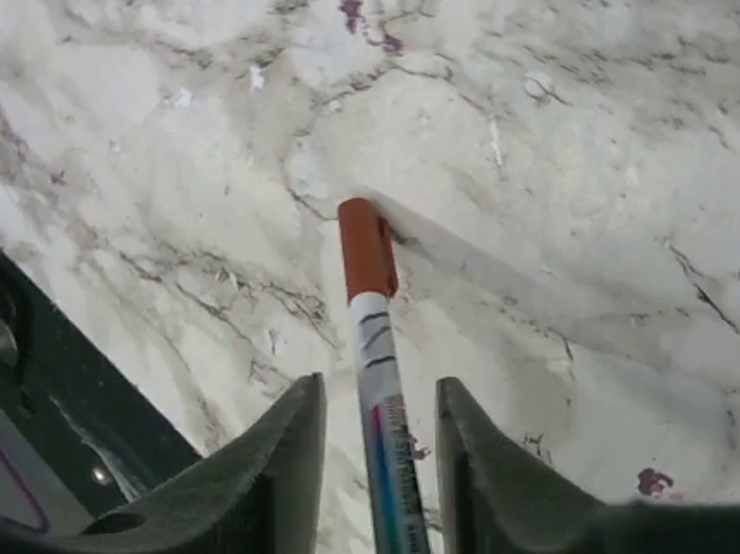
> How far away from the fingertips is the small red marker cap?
0.056 metres.
